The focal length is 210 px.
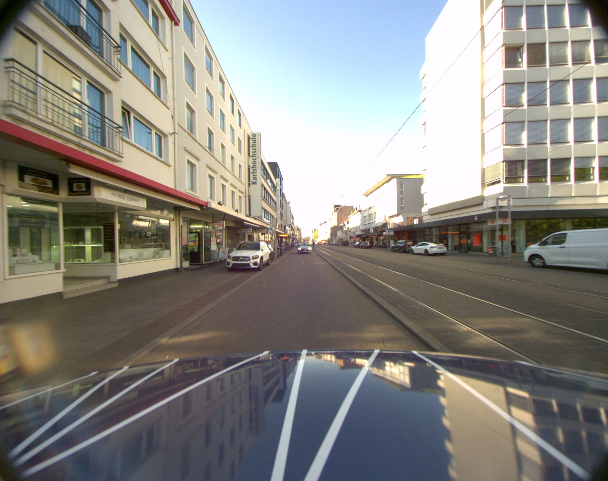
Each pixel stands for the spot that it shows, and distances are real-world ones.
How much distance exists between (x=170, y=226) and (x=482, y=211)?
2544cm

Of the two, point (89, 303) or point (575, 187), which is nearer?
point (89, 303)

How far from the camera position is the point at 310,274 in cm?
1082

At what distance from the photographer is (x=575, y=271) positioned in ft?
34.5

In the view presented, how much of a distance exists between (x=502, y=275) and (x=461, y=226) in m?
15.7

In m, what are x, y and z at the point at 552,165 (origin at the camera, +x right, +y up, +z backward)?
(20.64, 6.44, -17.78)

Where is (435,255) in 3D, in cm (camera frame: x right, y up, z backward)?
(1331, -132, -2182)

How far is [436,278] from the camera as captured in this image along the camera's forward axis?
857 cm

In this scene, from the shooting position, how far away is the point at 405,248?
26.7 meters

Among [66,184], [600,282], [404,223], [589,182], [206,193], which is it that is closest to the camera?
[66,184]

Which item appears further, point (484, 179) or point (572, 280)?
point (484, 179)

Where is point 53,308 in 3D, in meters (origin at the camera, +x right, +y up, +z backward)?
(-6.44, -1.68, -5.46)

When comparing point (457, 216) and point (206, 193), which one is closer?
point (206, 193)

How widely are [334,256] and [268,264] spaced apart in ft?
29.1

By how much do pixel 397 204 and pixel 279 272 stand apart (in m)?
32.9

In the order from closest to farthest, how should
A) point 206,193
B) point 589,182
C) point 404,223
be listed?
point 206,193
point 589,182
point 404,223

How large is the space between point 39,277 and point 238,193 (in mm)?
17115

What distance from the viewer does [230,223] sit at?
57.0 ft

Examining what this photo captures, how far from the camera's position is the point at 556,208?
17.8 meters

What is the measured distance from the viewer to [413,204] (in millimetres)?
38104

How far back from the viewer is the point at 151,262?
30.0ft

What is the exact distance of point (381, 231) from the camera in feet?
139

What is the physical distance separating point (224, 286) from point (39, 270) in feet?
15.4
